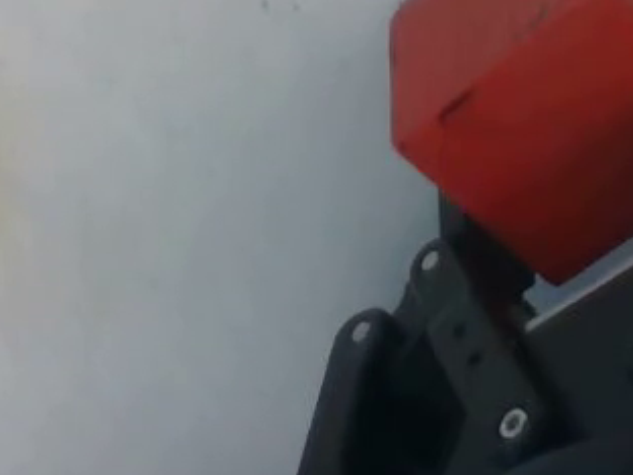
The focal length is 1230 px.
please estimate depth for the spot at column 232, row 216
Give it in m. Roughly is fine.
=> 0.31 m.
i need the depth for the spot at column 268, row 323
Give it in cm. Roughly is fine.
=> 33 cm.
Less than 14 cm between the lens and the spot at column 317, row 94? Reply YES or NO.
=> NO.
